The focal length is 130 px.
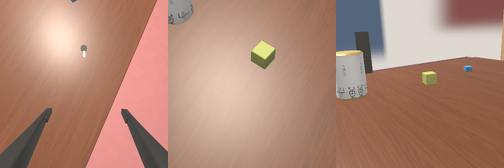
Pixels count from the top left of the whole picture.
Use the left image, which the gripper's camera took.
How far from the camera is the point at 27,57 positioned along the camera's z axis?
1.311 ft

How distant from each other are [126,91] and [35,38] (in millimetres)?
1028

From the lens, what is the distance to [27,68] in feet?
1.28

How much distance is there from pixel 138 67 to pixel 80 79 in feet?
3.61

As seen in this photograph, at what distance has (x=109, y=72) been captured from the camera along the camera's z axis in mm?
388

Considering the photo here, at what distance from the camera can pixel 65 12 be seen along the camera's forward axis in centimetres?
44.6

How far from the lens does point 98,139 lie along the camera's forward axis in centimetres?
113.4

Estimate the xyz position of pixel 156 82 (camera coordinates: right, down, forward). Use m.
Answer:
(0.714, -0.015, 1.277)

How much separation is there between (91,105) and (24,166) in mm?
274

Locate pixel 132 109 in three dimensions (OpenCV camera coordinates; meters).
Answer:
(0.450, 0.234, 1.205)

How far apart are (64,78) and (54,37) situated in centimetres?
14.3

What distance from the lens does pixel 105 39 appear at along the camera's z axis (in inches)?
16.45

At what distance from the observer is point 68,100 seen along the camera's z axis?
14.37 inches

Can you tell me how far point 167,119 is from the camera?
118.2 centimetres

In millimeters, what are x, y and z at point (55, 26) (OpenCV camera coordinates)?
(-92, -188, 430)

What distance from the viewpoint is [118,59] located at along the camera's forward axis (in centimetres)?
40.0
